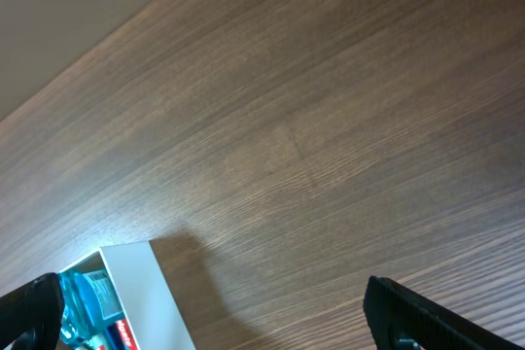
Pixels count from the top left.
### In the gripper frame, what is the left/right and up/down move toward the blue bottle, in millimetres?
For a straight-on approach to the blue bottle, shift the end effector 138 mm left and 202 mm down.

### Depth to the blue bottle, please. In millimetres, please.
The z-distance from the camera to the blue bottle is 336 mm.

